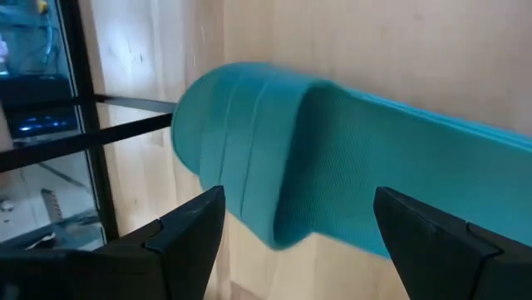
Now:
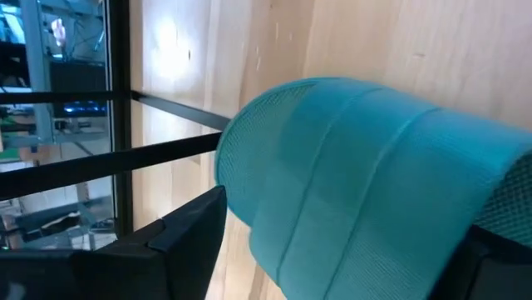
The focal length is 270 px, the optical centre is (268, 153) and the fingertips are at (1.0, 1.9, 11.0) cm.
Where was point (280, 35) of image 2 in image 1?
[205, 36]
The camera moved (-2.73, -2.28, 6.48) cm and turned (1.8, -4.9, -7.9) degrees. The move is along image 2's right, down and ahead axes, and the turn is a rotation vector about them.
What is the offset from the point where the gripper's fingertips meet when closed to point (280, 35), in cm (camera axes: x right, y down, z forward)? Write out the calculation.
Match in image 1: (205, 36)
Lens distortion: small
Corrected for the turn = (205, 36) rotated by (-1.8, 4.9, 7.9) degrees = (245, 42)
Shift in x = 245 - 280 = -35 px
Pixels from centre = 245 - 268 = -23 px
Depth = (focal length * move right - pixels from centre * move ahead) / shift = (270 * (-2.73) - (-23) * 6.48) / (-35) = (-737.1 - (-149.04)) / (-35) = -588.06 / (-35) = 16.8 cm
Right of the camera = (x - centre x) * depth / focal length = (280 - 268) * 16.8 / 270 = 0.7 cm
Down from the camera = (y - centre y) * depth / focal length = (35 - 153) * 16.8 / 270 = -7.3 cm
Offset = (right, down, depth) - fingertips = (0.7, -7.3, 16.8) - (1.0, 1.9, 11.0) = (-0.3, -9.2, 5.8) cm
Between the fingers? no
